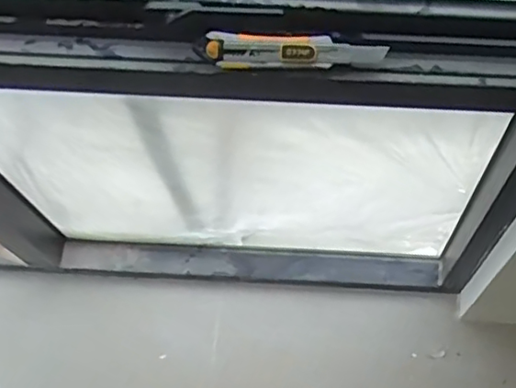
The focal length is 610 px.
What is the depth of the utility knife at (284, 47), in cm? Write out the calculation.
Edge pixels: (201, 50), (389, 50)
True size parallel to the image plane ≈ 21.4 cm
Apparent size = 389 − 201 = 188 px
Distance = focal length × true size / apparent size = 610 × 21.4 / 188 = 69.4 cm
